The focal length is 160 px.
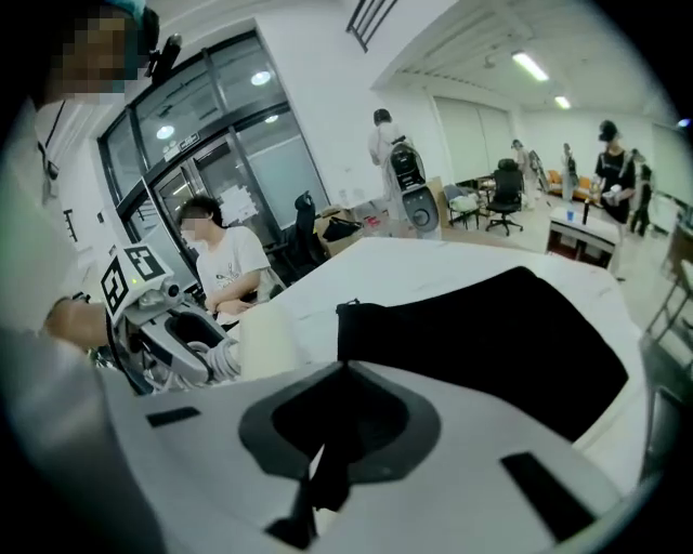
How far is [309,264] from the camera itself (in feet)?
5.11

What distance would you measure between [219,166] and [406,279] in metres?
2.96

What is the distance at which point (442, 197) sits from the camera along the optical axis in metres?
2.54

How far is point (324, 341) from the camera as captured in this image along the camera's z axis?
0.850 feet

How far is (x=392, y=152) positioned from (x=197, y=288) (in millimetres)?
3534

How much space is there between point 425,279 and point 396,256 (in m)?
0.12

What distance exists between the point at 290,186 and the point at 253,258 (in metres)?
1.95

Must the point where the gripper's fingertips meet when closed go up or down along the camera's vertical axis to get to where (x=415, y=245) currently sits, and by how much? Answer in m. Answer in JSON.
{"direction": "up", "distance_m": 0.146}

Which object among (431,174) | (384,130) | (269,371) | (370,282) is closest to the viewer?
(269,371)

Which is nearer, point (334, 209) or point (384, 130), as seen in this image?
point (384, 130)

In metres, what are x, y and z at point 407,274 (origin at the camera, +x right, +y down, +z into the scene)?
(0.122, -0.010, 0.334)

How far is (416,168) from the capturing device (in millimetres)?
1292

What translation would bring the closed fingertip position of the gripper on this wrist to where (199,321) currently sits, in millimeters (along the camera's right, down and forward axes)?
(-202, 7, 70)

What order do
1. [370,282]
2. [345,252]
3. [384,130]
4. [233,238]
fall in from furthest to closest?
[384,130] → [233,238] → [345,252] → [370,282]

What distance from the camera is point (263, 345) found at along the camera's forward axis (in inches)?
5.75

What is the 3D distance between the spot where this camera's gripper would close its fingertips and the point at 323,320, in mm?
203

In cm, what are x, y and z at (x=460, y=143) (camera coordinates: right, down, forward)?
(231.2, -283.3, 242.2)

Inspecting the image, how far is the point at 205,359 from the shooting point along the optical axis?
0.491ft

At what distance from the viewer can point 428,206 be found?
1.41 meters

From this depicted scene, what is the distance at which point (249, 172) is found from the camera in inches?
75.47

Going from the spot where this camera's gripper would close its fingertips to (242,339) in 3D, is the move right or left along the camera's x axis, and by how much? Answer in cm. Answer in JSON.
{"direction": "left", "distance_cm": 11.1}

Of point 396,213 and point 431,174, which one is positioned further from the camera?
point 431,174

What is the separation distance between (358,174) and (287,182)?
1076mm

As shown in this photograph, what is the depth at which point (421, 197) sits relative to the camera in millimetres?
1391

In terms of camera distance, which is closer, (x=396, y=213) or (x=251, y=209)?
(x=396, y=213)

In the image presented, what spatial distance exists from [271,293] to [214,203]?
63.1 centimetres

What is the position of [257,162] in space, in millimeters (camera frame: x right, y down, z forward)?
(-1359, -1707, 1911)
